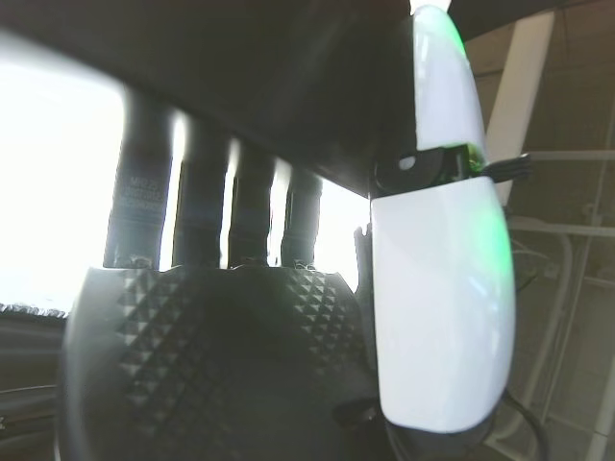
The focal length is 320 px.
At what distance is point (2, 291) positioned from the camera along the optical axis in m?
0.283

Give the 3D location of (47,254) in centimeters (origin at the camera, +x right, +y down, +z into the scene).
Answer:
(-25.5, 0.1, 29.5)

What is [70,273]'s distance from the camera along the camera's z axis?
31.1cm

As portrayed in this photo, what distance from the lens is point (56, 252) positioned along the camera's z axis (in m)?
0.298

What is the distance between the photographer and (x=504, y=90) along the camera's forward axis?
5.089 feet

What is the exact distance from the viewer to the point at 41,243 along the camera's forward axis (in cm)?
28.9

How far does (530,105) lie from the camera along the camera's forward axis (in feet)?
4.856

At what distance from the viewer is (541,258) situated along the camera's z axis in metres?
1.488

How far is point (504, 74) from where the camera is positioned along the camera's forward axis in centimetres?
155.8

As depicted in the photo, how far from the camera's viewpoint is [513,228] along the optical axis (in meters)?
1.533
